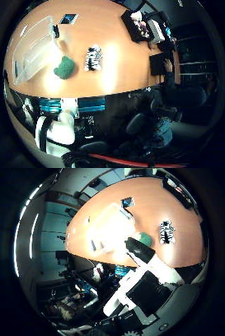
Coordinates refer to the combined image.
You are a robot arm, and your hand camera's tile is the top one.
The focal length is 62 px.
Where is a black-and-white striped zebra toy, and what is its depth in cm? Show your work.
Location: (93, 58)
Edge pixels: (92, 70), (95, 45)
Size in the image = sqrt((95 - 92)**2 + (70 - 45)**2) = 25 px
True size ~ 16.1 cm
Depth = focal length * true size / size in the image = 62 * 16.1 / 25 = 39.9 cm
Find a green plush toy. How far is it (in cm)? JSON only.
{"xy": [64, 67], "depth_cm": 27.9}
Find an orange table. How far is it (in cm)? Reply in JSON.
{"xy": [111, 72], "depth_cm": 51.2}
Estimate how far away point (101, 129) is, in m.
1.215
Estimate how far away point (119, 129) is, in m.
1.432
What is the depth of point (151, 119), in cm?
108.1
